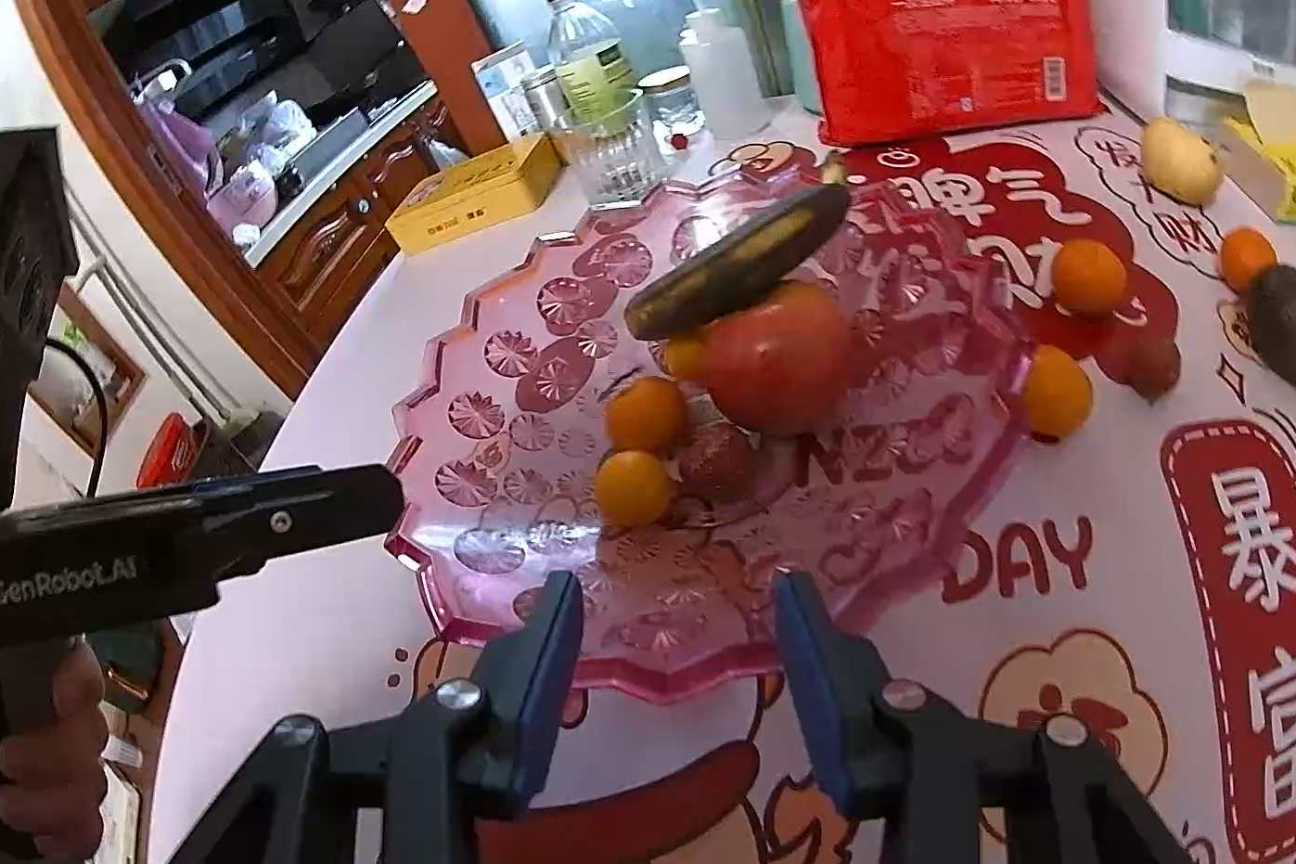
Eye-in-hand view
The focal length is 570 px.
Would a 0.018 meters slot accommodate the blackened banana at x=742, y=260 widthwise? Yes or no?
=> no
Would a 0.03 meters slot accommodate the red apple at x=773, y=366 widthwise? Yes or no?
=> no
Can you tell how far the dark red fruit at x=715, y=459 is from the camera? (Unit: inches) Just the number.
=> 9.2
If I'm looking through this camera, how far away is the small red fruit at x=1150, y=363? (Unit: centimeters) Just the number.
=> 19.3
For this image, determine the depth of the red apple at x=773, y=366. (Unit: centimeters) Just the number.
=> 21.8
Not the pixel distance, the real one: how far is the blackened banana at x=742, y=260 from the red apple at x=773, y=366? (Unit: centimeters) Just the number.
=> 4.5
